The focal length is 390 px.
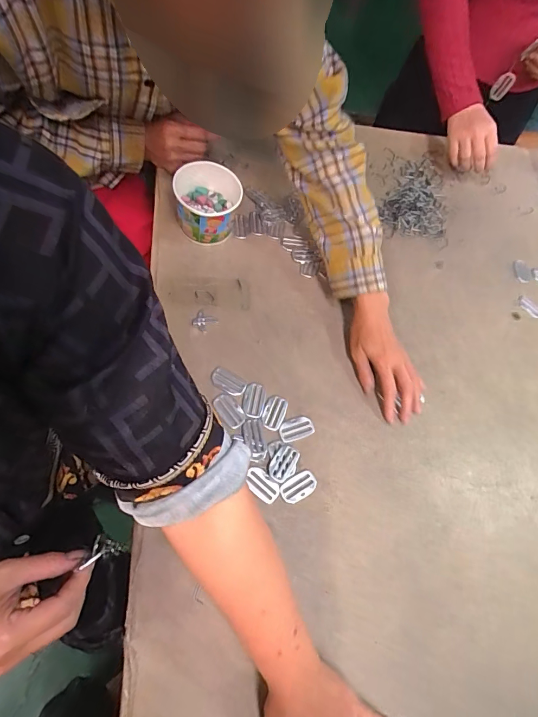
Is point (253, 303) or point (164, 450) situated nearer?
point (164, 450)

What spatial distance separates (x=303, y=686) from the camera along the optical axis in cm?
34.7

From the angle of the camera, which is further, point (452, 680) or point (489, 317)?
point (489, 317)

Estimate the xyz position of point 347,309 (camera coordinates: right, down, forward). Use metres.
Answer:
(0.116, -0.071, 0.580)

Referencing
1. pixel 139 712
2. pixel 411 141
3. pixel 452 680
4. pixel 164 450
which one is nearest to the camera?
pixel 164 450

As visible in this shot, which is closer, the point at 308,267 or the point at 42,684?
the point at 308,267

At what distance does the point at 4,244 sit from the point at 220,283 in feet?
1.283

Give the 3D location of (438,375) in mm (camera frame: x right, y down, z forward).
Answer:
(252, 25, 585)

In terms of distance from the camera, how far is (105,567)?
603mm

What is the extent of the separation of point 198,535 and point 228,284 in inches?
14.11

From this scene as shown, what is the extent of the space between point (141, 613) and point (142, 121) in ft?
2.088

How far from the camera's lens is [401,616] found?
0.441 m

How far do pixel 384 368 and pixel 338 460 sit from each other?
138 mm

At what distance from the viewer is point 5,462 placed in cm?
26.7

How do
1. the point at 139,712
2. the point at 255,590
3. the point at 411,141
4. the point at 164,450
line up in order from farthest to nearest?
the point at 411,141
the point at 139,712
the point at 255,590
the point at 164,450

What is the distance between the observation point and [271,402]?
0.509 m

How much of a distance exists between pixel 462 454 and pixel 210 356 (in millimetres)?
366

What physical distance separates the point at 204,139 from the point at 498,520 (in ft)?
2.176

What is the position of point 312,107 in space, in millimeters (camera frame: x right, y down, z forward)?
(54, -314, 493)

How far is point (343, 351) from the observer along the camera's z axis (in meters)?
0.559

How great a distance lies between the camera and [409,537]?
1.571ft

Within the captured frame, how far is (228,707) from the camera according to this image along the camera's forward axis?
37.9 centimetres

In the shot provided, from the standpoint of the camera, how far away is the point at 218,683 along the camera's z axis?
384mm
